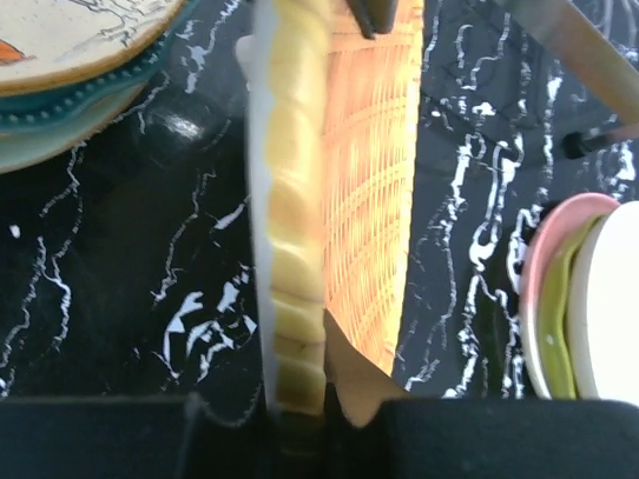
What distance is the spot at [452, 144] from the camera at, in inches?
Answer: About 12.8in
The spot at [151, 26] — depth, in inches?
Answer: About 6.3in
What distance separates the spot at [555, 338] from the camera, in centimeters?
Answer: About 30.9cm
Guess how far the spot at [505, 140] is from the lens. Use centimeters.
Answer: About 35.7cm
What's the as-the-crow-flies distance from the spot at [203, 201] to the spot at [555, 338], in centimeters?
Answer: About 24.6cm
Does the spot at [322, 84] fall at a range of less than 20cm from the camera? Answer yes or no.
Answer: Yes
